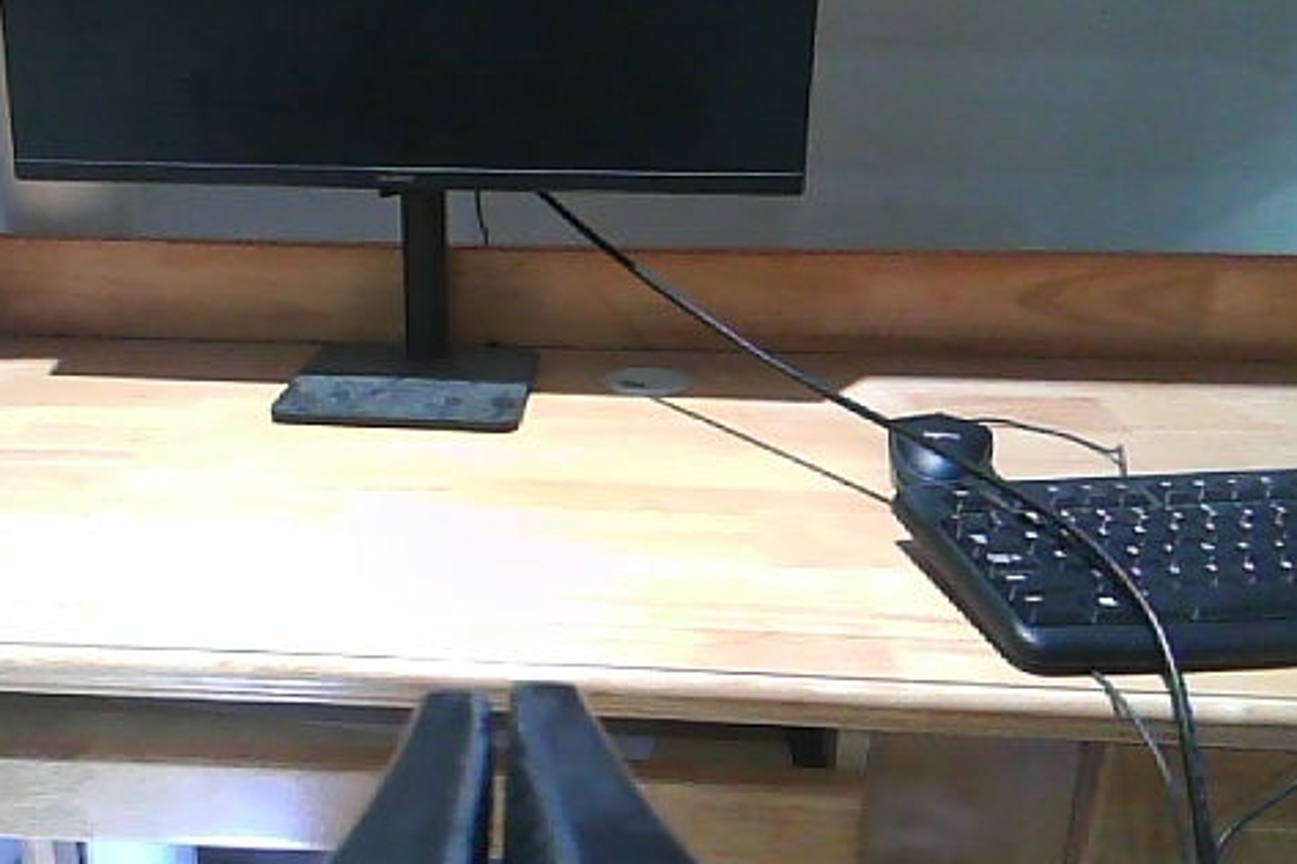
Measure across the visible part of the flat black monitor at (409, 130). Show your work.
Actual size ≈ 54.4 cm
Endpoints: (9, 130), (807, 130)
Apparent size = 807 − 9 = 798 px
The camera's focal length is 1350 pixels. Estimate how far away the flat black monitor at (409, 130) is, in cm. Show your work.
Depth = focal length × actual size / apparent size = 1350 × 54.4 / 798 = 92.0 cm
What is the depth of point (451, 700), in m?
0.112
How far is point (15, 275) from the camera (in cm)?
111.8
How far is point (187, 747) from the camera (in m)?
0.670
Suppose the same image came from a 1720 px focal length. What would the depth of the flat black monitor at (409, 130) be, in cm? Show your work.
Depth = focal length × actual size / apparent size = 1720 × 54.4 / 798 = 117.3 cm
